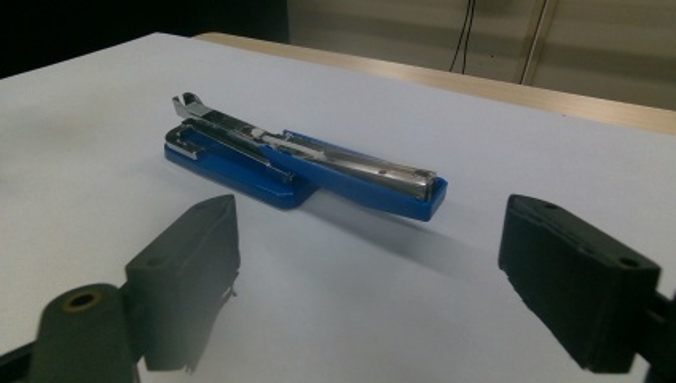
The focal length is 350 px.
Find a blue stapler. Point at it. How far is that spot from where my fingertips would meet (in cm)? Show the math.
Where the fingertips would meet: pixel (364, 211), depth ≈ 11.2 cm
Blue stapler: pixel (273, 165), depth ≈ 22.0 cm
Forward = object depth − fingertip depth = 22.0 − 11.2 = 10.8 cm
Right of the fingertips ≈ -4.9 cm
Down from the fingertips ≈ -2.3 cm
Straight-line distance = √(forward² + right² + down²) = √(10.8² + (-4.9)² + (-2.3)²) = 12.1 cm
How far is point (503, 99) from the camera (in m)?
0.367
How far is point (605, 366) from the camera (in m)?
0.067
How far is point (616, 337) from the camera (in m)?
0.065
